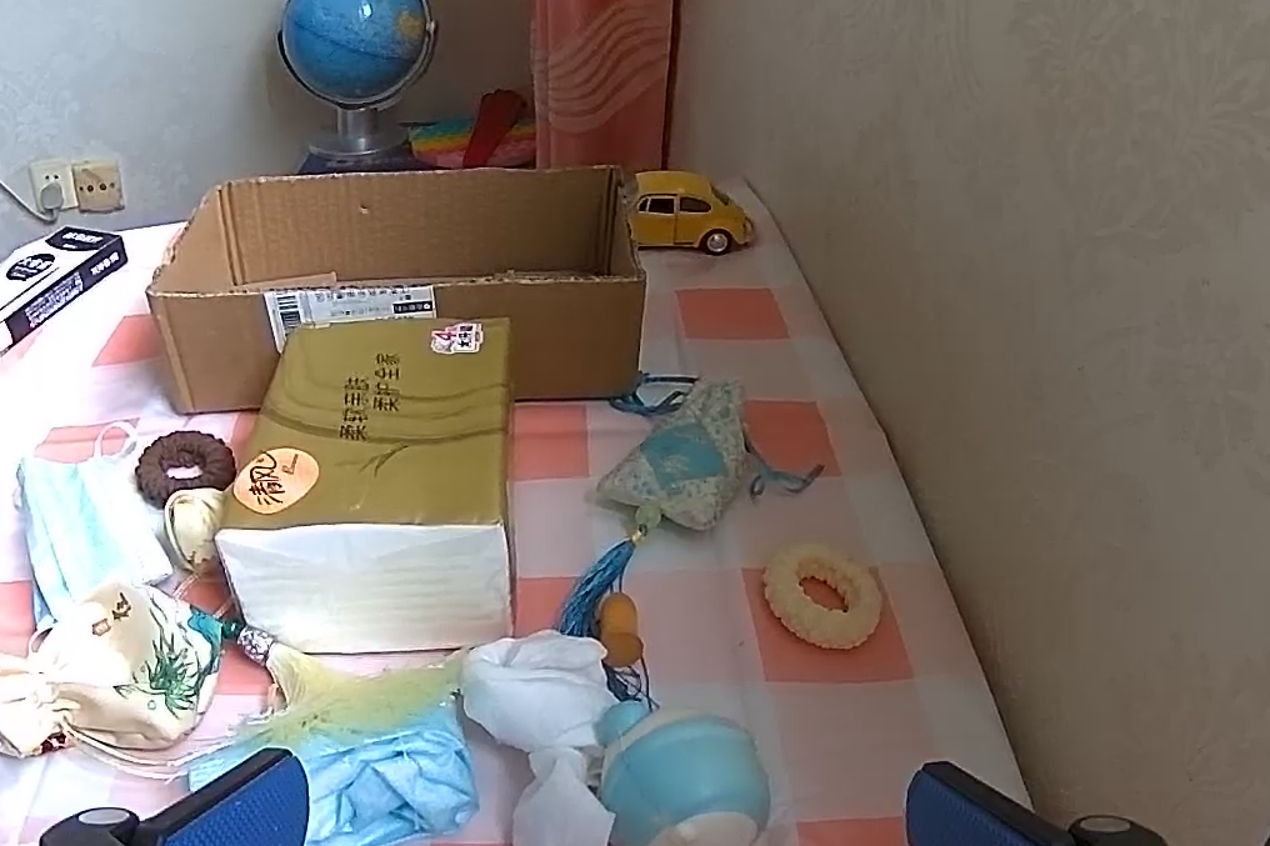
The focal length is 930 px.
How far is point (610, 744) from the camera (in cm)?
26.0
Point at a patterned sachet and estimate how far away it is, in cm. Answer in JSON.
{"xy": [681, 474], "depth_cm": 36.1}
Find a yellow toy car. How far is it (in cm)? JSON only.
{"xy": [690, 215], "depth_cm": 54.1}
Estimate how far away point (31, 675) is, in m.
0.26
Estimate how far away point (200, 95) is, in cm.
120.1
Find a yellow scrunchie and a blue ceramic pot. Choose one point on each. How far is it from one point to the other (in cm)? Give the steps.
Yellow scrunchie: pixel (821, 592), depth ≈ 34.6 cm
Blue ceramic pot: pixel (688, 799), depth ≈ 23.5 cm
Difference across the image ≈ 7.6 cm
Depth difference = 34.6 − 23.5 = 11.1 cm
Distance = √(difference across the image² + depth difference²) = √(7.6² + 11.1²) = 13.5 cm
